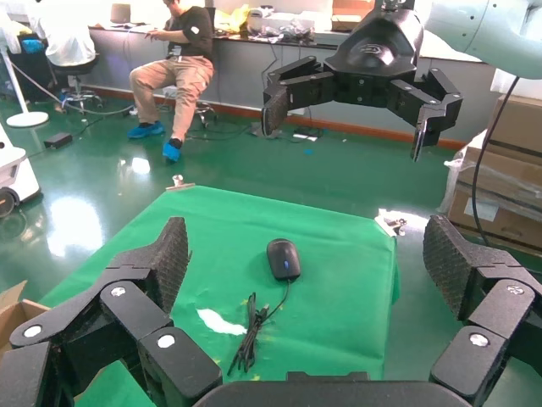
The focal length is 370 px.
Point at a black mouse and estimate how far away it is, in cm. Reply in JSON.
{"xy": [283, 258], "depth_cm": 70.9}
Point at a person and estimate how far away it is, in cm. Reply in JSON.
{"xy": [177, 52], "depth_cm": 282.9}
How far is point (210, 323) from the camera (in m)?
0.605
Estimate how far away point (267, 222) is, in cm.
84.2
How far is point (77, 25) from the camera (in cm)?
321.9
